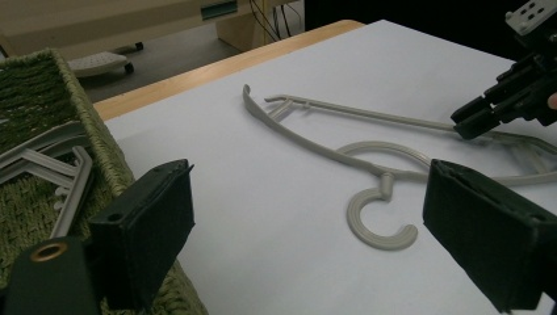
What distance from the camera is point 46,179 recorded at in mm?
269

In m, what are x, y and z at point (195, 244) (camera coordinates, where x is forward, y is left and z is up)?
(0.251, 0.074, -0.077)

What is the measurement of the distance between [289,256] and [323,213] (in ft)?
0.183

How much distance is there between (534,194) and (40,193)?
499 mm

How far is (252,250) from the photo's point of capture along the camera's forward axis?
0.812 feet

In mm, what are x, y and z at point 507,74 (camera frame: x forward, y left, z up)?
(317, -256, 93)

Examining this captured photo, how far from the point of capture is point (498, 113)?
0.974 feet

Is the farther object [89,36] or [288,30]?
[288,30]

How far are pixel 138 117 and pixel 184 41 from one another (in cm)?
188.9

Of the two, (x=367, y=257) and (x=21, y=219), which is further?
(x=21, y=219)

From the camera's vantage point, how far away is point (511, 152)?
0.330 meters

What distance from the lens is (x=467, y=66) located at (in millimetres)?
484

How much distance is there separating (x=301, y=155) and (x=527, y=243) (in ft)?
0.895

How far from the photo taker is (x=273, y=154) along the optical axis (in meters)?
0.334

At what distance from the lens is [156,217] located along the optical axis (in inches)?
2.87

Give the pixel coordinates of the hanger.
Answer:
(381,197)

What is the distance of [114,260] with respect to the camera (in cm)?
6.2

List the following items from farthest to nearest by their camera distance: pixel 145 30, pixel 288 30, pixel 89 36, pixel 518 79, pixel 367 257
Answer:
1. pixel 288 30
2. pixel 145 30
3. pixel 89 36
4. pixel 518 79
5. pixel 367 257
